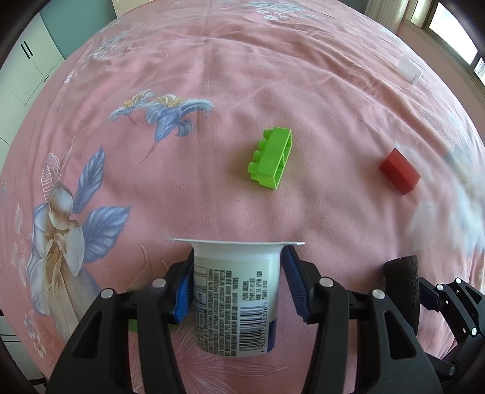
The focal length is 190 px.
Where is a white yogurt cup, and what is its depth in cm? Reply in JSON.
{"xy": [235, 299], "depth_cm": 7.3}
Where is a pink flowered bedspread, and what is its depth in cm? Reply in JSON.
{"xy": [230, 100], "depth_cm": 16.5}
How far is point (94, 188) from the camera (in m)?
0.141
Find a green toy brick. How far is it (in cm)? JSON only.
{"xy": [271, 161], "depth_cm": 12.6}
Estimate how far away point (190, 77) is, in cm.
18.3
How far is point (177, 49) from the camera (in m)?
0.220
